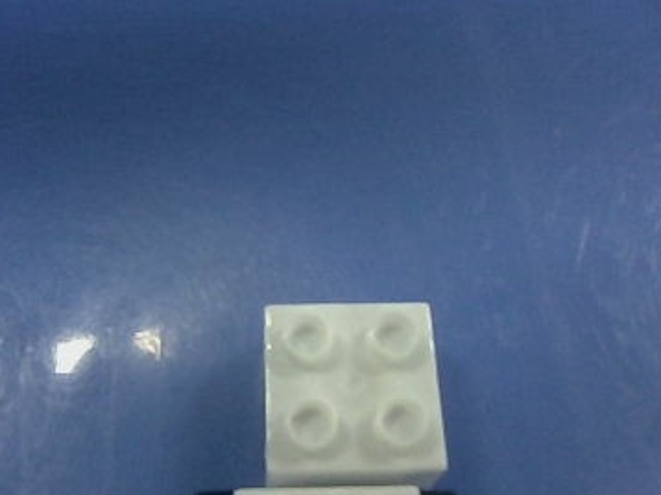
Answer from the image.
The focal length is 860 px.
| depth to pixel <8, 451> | 16.9 cm |
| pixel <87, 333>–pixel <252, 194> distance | 4.9 cm |
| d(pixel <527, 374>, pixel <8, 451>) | 10.9 cm |
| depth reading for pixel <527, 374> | 18.6 cm |
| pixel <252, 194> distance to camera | 20.0 cm |
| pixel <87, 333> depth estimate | 18.2 cm |
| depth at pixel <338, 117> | 21.2 cm |
